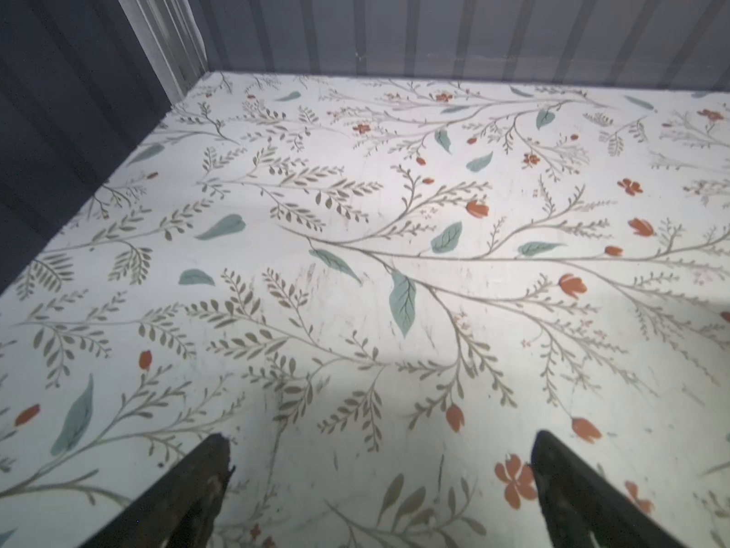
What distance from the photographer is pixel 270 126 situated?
0.280 metres

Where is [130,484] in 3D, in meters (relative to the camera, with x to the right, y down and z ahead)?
(-0.096, 0.081, 0.131)

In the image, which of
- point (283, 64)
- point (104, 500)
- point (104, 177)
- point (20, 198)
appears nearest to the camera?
point (104, 500)

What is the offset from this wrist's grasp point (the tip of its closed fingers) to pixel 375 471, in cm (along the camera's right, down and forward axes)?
(0.1, 2.6, 3.4)

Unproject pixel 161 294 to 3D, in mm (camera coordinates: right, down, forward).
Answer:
(-117, 11, 183)

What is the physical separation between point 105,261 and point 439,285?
8.16 inches

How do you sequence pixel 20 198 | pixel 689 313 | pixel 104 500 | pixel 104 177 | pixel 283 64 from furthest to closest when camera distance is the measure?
pixel 283 64 → pixel 104 177 → pixel 20 198 → pixel 689 313 → pixel 104 500

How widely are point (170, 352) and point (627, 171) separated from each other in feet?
1.067

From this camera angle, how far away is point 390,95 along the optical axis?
11.91 inches

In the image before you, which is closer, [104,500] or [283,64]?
[104,500]

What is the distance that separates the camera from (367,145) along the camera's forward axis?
0.844 feet

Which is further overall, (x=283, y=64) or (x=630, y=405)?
(x=283, y=64)

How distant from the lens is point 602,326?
0.157 metres

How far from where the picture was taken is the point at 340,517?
0.394ft

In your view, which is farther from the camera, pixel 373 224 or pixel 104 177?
pixel 104 177

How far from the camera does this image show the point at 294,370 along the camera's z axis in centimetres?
15.4

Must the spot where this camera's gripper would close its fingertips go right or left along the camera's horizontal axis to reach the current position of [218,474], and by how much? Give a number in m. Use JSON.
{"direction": "left", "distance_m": 0.046}

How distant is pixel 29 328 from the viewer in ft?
0.574

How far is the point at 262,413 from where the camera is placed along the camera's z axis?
143 millimetres

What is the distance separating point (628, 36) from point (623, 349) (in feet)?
1.093

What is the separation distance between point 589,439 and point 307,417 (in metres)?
0.124

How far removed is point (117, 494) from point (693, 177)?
38.8 centimetres

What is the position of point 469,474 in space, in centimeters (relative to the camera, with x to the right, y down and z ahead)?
(4.4, 7.7, 12.5)

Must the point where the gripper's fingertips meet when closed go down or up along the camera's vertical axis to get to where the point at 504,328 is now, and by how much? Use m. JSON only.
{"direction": "up", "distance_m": 0.024}

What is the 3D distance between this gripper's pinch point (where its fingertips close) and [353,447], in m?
0.044

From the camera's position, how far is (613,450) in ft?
0.414

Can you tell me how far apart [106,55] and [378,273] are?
1.093 ft
